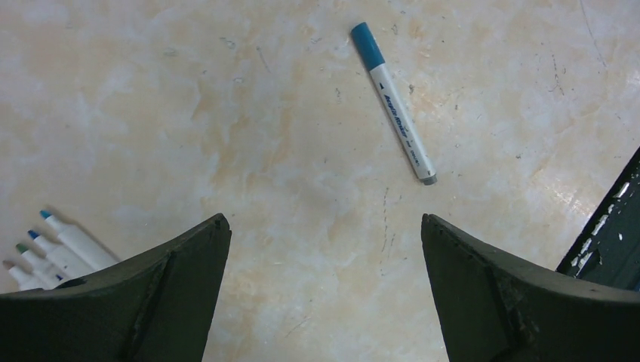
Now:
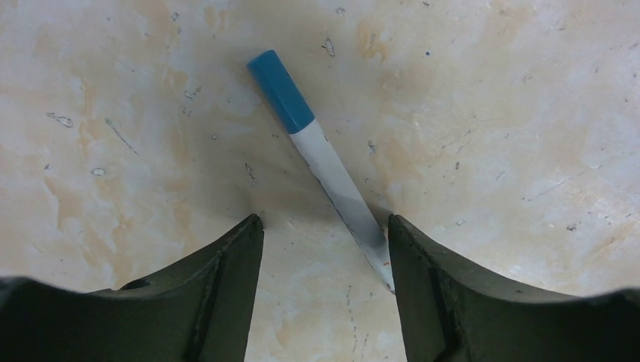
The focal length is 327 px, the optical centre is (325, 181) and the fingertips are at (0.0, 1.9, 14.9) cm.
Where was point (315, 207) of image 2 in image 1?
[373, 124]
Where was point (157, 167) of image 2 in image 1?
[279, 83]
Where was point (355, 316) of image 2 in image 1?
[387, 216]
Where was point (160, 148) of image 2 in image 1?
[285, 71]
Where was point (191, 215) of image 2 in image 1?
[292, 119]
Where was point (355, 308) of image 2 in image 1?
[388, 208]
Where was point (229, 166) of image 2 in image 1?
[326, 88]
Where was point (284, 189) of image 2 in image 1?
[356, 108]
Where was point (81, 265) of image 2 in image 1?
[196, 152]
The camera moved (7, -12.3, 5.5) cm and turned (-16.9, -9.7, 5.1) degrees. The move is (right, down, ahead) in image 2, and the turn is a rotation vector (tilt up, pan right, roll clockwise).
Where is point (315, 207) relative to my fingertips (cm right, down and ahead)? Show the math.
Same point in image 1: (373, 124)
Lens distortion: small
With the camera's turn undone = (373, 124) rotated by (16.9, 9.7, -5.1) degrees = (430, 3)
Shift in y = 3 - 207 = -204 px
Pixels from centre = 3 - 181 = -178 px
Depth = (focal length * move down - pixels from centre * move ahead) / shift = (327 * (-12.3) - (-178) * 5.5) / (-204) = (-4022.1 - (-979)) / (-204) = -3043.1 / (-204) = 14.9 cm
Right of the camera = (x - centre x) * depth / focal length = (315 - 325) * 14.9 / 327 = -0.5 cm
Down from the camera = (y - centre y) * depth / focal length = (207 - 181) * 14.9 / 327 = 1.2 cm
Offset = (right, down, depth) - fingertips = (-0.5, 1.2, 14.9) - (0.0, 1.9, 14.9) = (-0.5, -0.7, 0.0) cm
Between the fingers? maybe
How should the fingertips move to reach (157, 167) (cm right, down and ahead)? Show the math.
Same point in image 1: (279, 83)
Lens distortion: small
With the camera's turn undone = (279, 83) rotated by (16.9, 9.7, -5.1) degrees = (318, -31)
Shift in y = -31 - 167 = -198 px
Pixels from centre = -31 - 181 = -212 px
Depth = (focal length * move down - pixels from centre * move ahead) / shift = (327 * (-12.3) - (-212) * 5.5) / (-198) = (-4022.1 - (-1166)) / (-198) = -2856.1 / (-198) = 14.4 cm
Right of the camera = (x - centre x) * depth / focal length = (157 - 325) * 14.4 / 327 = -7.4 cm
Down from the camera = (y - centre y) * depth / focal length = (167 - 181) * 14.4 / 327 = -0.6 cm
Offset = (right, down, depth) - fingertips = (-7.4, -0.6, 14.4) - (0.0, 1.9, 14.9) = (-7.4, -2.5, -0.5) cm
Between the fingers? no
